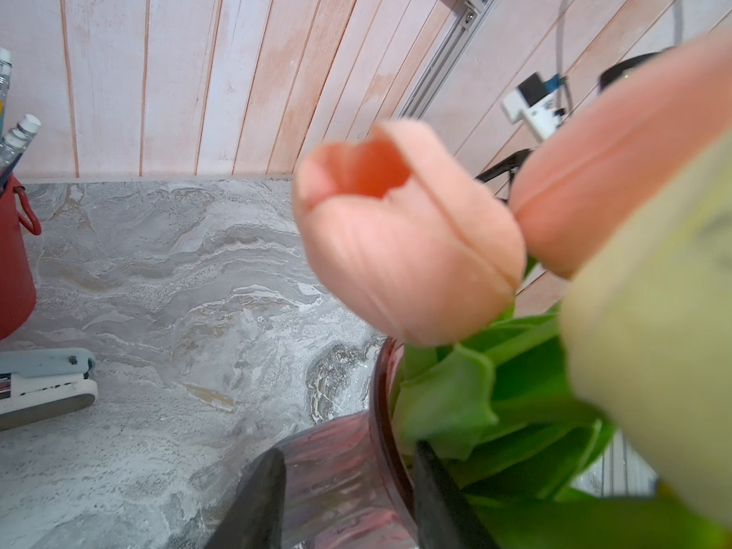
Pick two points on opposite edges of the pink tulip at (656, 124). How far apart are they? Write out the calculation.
Physical size: about 1.7 cm
Endpoints: (617, 81), (689, 161)
Size in pixels = sqrt((689 - 617)^2 + (161 - 81)^2) = 108 px
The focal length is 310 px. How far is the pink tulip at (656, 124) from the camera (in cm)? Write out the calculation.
Depth = focal length * physical size / size in pixels = 310 * 1.7 / 108 = 4.9 cm
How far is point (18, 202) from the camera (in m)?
0.22
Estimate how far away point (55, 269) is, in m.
0.29
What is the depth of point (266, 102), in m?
0.46
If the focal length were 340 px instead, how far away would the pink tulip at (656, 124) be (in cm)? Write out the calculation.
Depth = focal length * physical size / size in pixels = 340 * 1.7 / 108 = 5.4 cm
